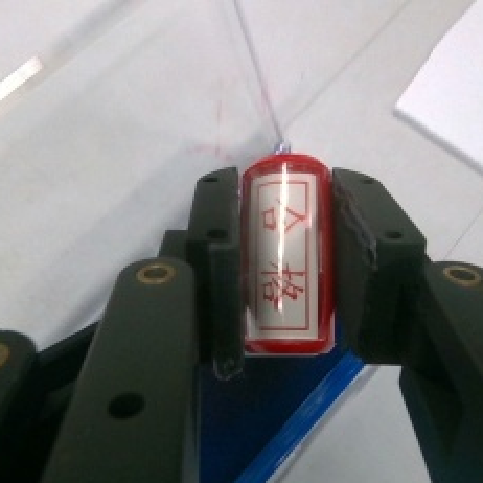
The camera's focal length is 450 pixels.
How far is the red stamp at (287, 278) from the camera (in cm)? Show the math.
Actual span ≈ 4.7 cm
Opposite edges: (287, 153), (287, 354)
Span in pixels = 354 - 153 = 201 px
Distance from the camera = focal length × actual span / span in pixels = 450 × 4.7 / 201 = 10.5 cm
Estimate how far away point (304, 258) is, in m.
0.104
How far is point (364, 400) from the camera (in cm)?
17.6
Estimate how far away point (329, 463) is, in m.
0.169
